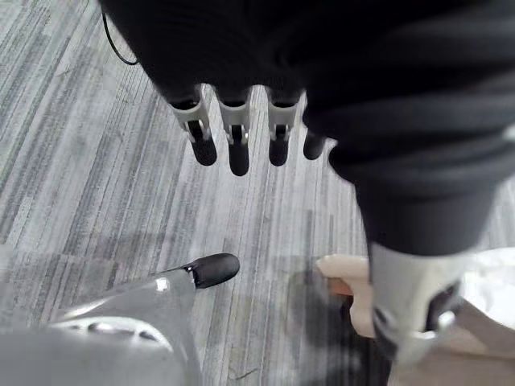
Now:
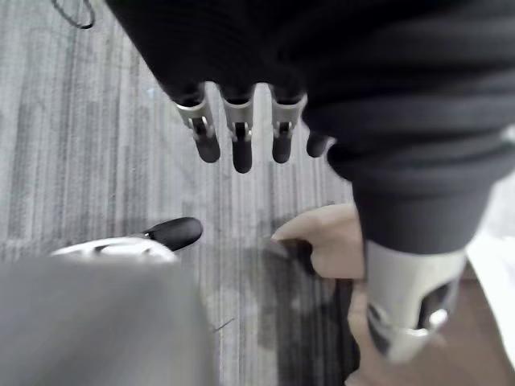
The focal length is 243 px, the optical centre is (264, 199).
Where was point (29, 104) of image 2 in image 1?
[110, 136]
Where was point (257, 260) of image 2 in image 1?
[287, 308]
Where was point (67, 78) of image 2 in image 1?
[147, 119]
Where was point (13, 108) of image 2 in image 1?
[95, 137]
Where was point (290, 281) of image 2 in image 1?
[317, 337]
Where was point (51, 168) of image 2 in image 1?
[116, 193]
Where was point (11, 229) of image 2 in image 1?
[68, 246]
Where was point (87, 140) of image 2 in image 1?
[152, 172]
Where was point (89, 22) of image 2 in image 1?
hidden
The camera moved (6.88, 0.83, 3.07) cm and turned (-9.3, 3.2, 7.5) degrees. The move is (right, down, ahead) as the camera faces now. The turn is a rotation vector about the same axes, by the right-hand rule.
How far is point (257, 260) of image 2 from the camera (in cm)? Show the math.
Same point in image 1: (287, 308)
Lens distortion: small
Corrected for the turn = (287, 308) rotated by (9.3, -3.2, -7.5) degrees = (283, 260)
Shift in x = 283 − 257 = 26 px
Pixels from centre = 283 − 264 = 19 px
Depth = (focal length × move right − pixels from centre × move ahead) / shift = (243 × 6.88 − 19 × 3.07) / 26 = (1671.84 − 58.33) / 26 = 1613.51 / 26 = 62.1 cm
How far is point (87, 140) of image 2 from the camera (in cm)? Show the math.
Same point in image 1: (152, 172)
Lens distortion: small
Corrected for the turn = (152, 172) rotated by (9.3, -3.2, -7.5) degrees = (126, 147)
Shift in x = 126 − 87 = 39 px
Pixels from centre = 126 − 264 = -138 px
Depth = (focal length × move right − pixels from centre × move ahead) / shift = (243 × 6.88 − (-138) × 3.07) / 39 = (1671.84 − (-423.66)) / 39 = 2095.5 / 39 = 53.7 cm
